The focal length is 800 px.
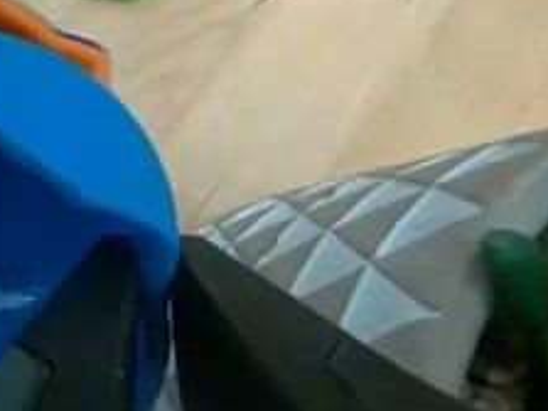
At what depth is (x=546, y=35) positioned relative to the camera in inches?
12.49

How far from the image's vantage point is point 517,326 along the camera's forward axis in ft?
0.370

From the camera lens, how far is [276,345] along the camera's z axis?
0.078m

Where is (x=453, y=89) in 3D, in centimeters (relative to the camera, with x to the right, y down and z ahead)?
(5.8, -3.9, 28.8)

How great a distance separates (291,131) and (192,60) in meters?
0.038

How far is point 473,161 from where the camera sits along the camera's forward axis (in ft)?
0.448

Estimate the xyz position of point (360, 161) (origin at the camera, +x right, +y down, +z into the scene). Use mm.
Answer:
(25, -14, 263)

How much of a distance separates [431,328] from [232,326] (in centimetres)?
3.4

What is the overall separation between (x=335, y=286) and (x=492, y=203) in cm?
2.5

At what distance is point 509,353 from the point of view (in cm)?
11.5

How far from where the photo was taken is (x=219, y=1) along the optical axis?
0.802ft

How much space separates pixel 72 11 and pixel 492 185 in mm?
138

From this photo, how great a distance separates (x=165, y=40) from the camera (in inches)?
9.15

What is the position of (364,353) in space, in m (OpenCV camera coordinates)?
(0.008, 0.013, 0.079)

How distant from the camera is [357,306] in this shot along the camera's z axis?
0.118 m

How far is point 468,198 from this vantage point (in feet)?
0.399
